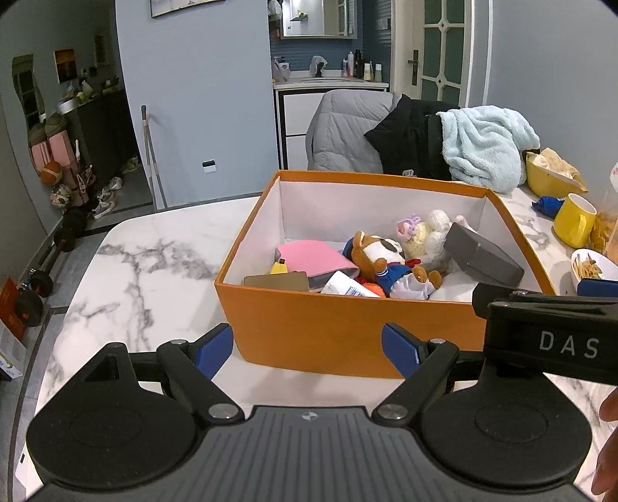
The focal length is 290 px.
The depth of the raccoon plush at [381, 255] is 31.4 centimeters.
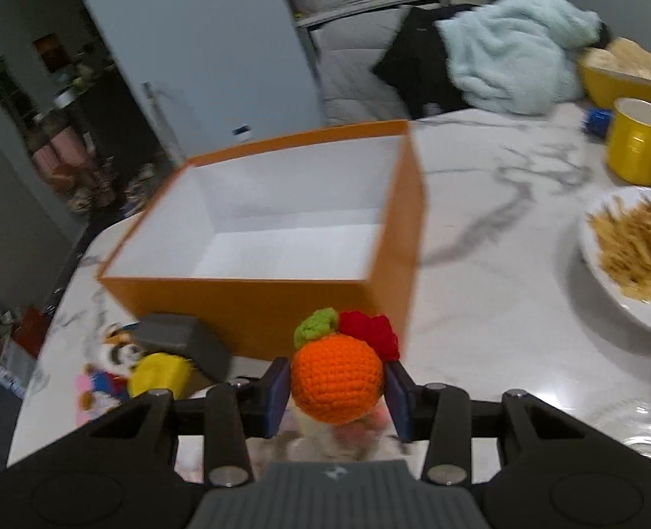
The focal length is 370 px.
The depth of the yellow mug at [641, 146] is 29.0 centimeters.
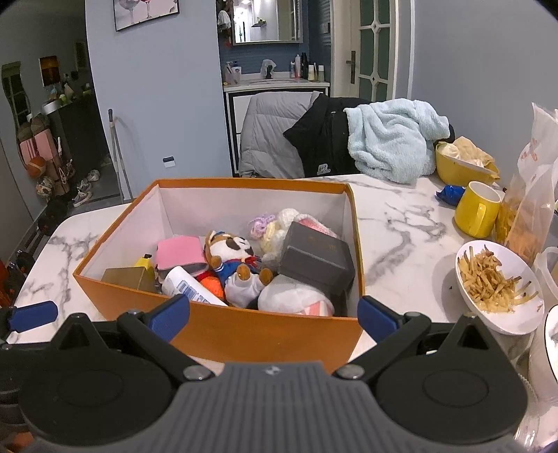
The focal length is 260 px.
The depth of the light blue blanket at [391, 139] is 57.7 centimeters.
